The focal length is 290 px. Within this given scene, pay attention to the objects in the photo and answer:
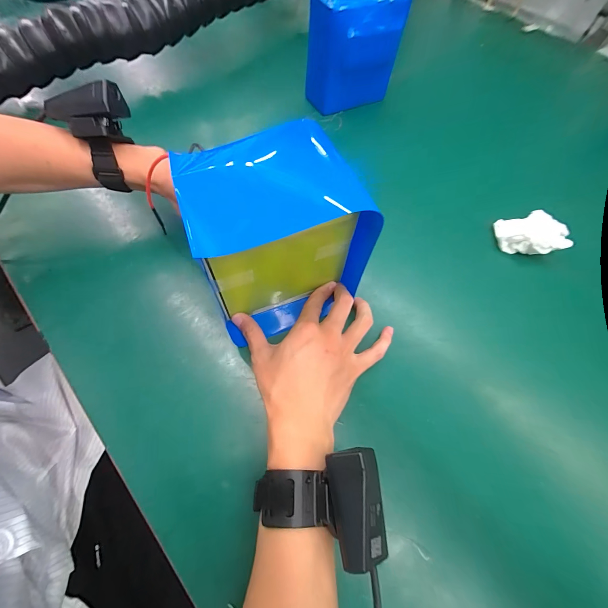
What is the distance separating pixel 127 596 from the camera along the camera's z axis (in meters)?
0.325

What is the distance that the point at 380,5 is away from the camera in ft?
1.367

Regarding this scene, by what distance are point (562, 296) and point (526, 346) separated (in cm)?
14.1

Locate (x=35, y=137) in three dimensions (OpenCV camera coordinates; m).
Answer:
(-0.259, -0.161, 0.280)

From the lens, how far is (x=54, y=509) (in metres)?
0.328

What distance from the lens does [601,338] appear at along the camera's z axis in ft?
2.080

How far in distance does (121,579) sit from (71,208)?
615 mm

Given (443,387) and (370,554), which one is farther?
(443,387)

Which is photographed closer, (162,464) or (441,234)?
(162,464)

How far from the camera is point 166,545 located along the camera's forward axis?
23.5cm

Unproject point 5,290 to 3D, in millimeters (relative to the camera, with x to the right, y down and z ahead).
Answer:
(-561, -26, 546)

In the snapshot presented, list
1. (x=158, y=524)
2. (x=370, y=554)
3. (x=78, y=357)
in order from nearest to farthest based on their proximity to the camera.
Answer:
1. (x=370, y=554)
2. (x=158, y=524)
3. (x=78, y=357)

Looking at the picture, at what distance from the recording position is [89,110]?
0.277 meters

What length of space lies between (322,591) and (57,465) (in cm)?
34.8

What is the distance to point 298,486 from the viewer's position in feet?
0.694

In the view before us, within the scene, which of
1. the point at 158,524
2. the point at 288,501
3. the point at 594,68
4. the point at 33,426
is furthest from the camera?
the point at 594,68

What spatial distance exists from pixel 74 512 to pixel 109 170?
1.257ft

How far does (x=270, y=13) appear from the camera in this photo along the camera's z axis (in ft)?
2.201

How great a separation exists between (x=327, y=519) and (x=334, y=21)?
0.587m

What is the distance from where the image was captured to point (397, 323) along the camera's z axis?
888mm

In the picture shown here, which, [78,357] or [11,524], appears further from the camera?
[78,357]

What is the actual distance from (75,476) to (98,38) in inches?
25.43

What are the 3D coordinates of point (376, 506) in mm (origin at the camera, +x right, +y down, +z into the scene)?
(50, 139, 199)
